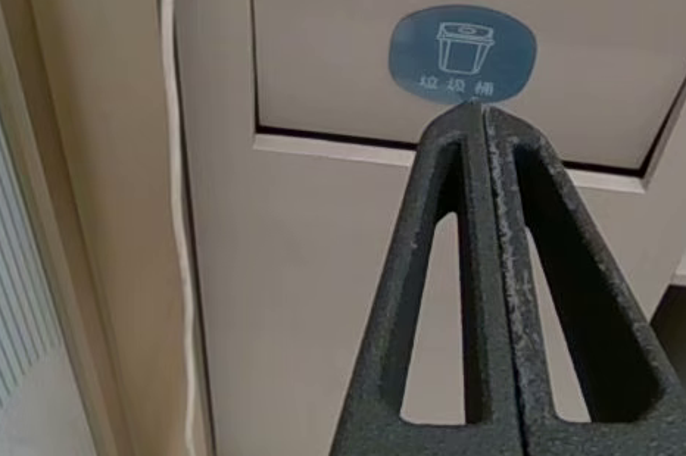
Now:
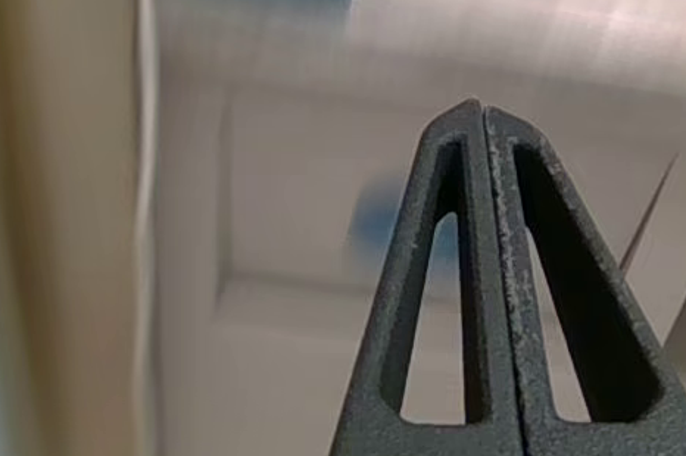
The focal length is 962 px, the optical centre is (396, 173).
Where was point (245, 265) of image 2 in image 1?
[276, 120]
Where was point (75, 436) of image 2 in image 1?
[114, 291]
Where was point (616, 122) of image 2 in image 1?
out of view
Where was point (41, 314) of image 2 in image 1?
[69, 168]
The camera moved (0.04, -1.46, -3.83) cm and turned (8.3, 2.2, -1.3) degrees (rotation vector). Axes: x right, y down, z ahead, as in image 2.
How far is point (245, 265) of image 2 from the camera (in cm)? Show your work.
Match in image 1: (276, 120)
Lens distortion: small
Without the rotation = (276, 120) rotated by (-8.3, -2.2, 1.3) degrees = (238, 257)
Shift in y = 257 - 265 = -8 px, too small to triangulate
Depth by eye ≈ 78.9 cm
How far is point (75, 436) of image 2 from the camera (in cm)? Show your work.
Match in image 1: (114, 291)
Lens distortion: small
Without the rotation = (114, 291) rotated by (-8.3, -2.2, 1.3) degrees = (60, 431)
Shift in x = 60 - 75 = -15 px
Pixels from centre = 60 - 396 = -336 px
Depth = (focal length × move right - pixels from centre × move ahead) / shift = (962 × 0.04 - (-336) × (-3.83)) / (-15) = (38.48 - 1286.88) / (-15) = -1248.4 / (-15) = 83.2 cm
